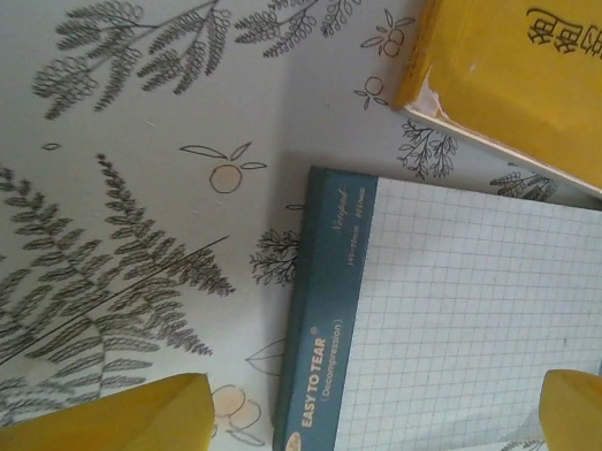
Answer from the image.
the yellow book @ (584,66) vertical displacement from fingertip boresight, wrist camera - 56 millimeters up
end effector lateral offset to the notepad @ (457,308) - 27 millimeters right
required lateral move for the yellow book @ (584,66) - right
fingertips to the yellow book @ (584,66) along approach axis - 88 millimeters
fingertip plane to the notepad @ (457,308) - 52 millimeters
